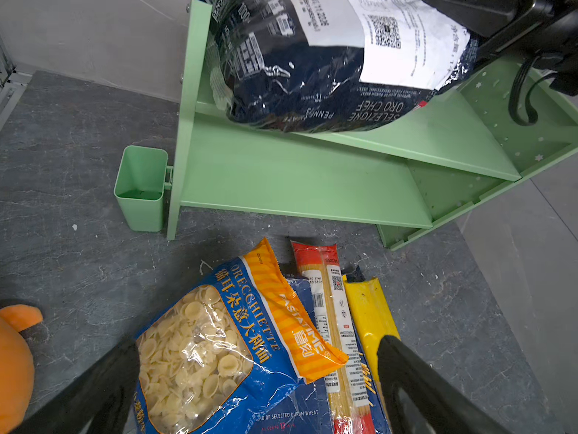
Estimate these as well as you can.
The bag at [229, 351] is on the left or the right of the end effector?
left
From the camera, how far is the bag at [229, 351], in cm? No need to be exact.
approx. 30 centimeters
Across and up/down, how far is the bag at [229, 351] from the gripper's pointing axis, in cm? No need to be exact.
left: 3 centimeters, then down: 19 centimeters
